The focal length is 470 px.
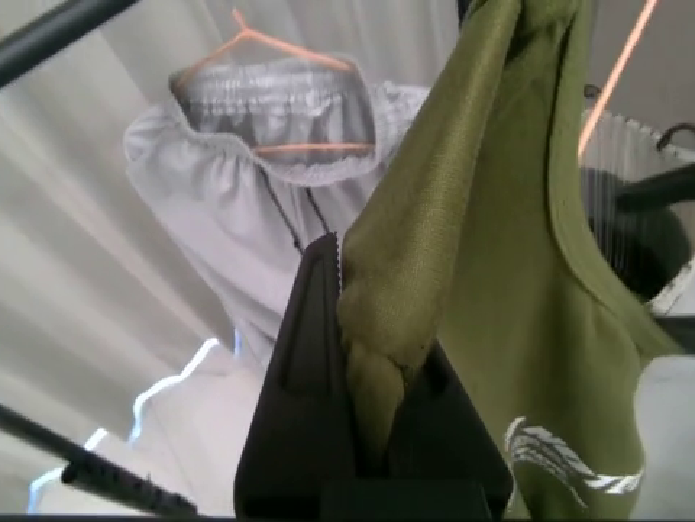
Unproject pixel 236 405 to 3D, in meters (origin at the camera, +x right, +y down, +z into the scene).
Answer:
(-0.333, 0.434, 1.387)

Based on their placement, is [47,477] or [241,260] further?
[47,477]

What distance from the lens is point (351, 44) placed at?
1.24 metres

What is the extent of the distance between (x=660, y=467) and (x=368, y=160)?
102.4 centimetres

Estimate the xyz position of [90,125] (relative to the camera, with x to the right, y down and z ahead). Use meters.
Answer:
(-0.529, -0.280, 0.921)

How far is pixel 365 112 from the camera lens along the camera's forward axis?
44.9 cm

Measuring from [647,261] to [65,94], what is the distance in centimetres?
134.5

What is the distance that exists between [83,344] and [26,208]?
427 millimetres

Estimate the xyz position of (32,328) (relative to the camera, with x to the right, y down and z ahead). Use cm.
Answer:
(-76.0, 16.3, 106.2)

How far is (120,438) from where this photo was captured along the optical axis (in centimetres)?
136.3

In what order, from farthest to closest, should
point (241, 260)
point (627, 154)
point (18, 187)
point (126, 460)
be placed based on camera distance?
point (126, 460) → point (627, 154) → point (18, 187) → point (241, 260)

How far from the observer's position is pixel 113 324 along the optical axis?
3.993 ft

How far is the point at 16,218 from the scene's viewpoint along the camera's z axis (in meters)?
0.91

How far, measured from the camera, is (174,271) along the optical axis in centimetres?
125.7

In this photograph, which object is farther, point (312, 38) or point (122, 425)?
point (122, 425)

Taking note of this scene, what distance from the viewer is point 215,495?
1.23 meters

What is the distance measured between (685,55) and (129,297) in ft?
5.58

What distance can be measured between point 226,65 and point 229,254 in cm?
26.0

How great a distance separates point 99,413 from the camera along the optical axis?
1.29 metres

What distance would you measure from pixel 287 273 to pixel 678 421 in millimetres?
977

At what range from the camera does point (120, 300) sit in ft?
3.92

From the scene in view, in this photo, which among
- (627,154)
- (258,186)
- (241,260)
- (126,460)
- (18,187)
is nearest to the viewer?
(258,186)
